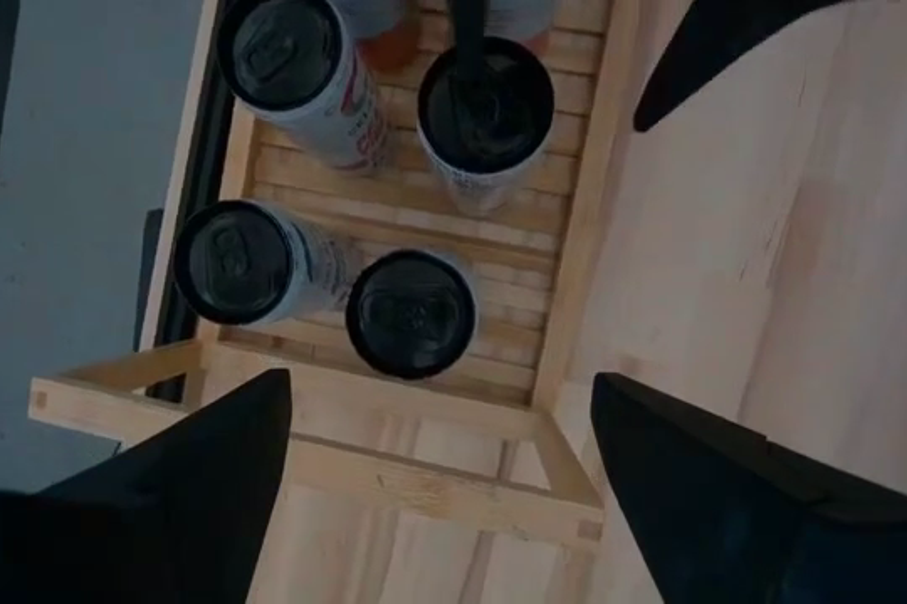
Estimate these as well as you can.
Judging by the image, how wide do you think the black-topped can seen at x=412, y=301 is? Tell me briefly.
The real-world width of the black-topped can seen at x=412, y=301 is close to 5.5 cm.
